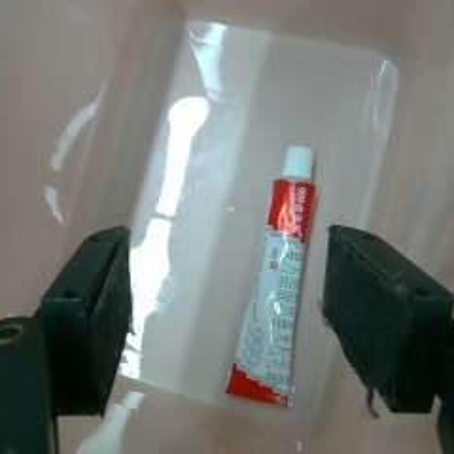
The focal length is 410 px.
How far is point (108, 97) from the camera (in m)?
0.23
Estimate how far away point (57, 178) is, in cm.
19.8
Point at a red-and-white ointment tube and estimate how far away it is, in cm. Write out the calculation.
Pixel: (260, 383)
Edges: (258, 400), (311, 168)
Size in the image = sqrt((311 - 258)^2 + (400 - 168)^2) = 238 px
Actual size ≈ 12.3 cm
Depth = focal length * actual size / size in the image = 410 * 12.3 / 238 = 21.2 cm
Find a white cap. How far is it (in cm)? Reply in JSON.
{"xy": [297, 165], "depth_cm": 21.6}
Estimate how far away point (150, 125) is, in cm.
23.8
